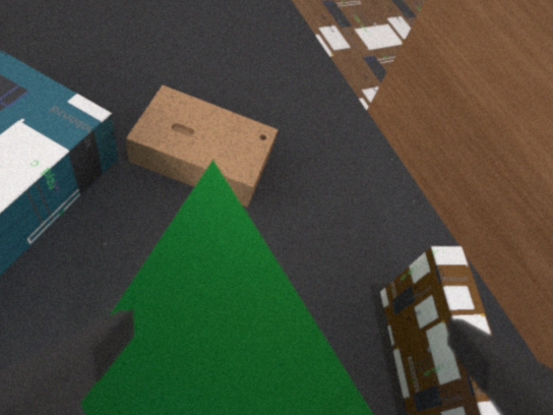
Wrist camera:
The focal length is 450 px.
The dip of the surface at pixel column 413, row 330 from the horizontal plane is 90°.
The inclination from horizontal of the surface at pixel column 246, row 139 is 0°.
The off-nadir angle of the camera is 33°.
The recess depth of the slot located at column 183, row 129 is 0.5 centimetres.
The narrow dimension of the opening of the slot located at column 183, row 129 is 0.9 centimetres.
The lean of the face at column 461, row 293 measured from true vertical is 90°.
